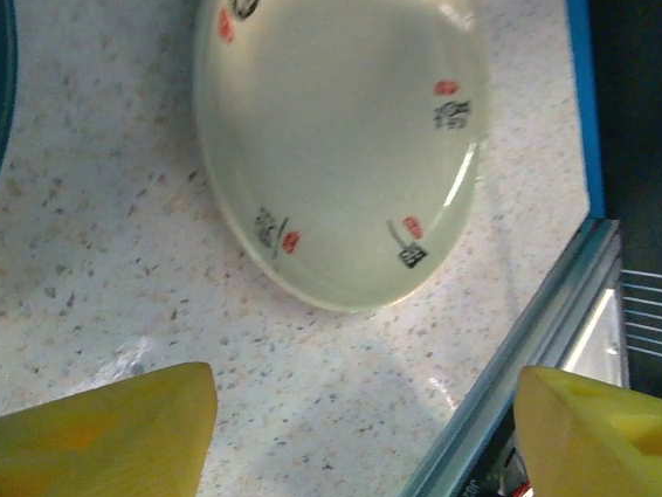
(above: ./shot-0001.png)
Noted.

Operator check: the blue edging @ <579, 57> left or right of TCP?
Right

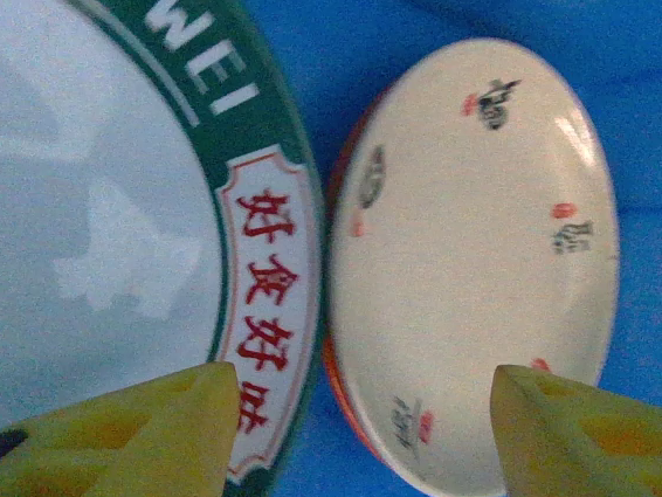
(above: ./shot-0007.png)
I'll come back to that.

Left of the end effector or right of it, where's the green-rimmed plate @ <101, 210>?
Left

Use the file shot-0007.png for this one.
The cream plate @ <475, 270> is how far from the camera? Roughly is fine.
16 cm

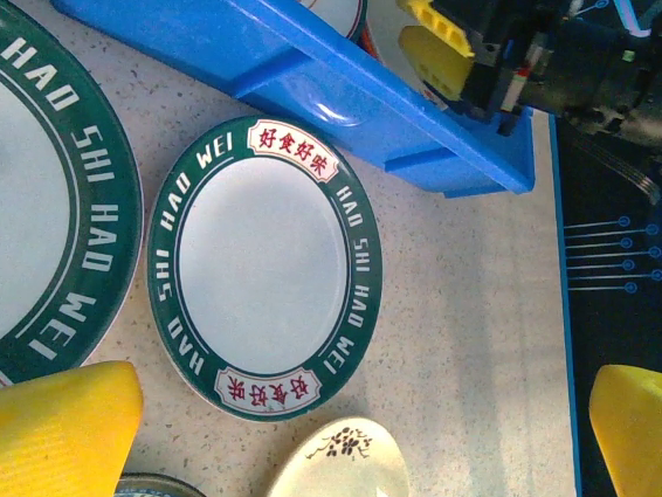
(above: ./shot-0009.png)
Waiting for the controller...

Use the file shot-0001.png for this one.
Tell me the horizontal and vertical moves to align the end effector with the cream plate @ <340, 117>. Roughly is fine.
1 cm to the left and 3 cm up

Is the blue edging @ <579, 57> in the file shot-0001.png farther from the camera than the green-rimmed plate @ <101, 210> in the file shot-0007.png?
Yes

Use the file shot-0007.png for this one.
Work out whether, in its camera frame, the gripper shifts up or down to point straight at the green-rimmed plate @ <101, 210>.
Up

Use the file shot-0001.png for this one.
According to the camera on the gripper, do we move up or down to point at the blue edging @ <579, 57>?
Up

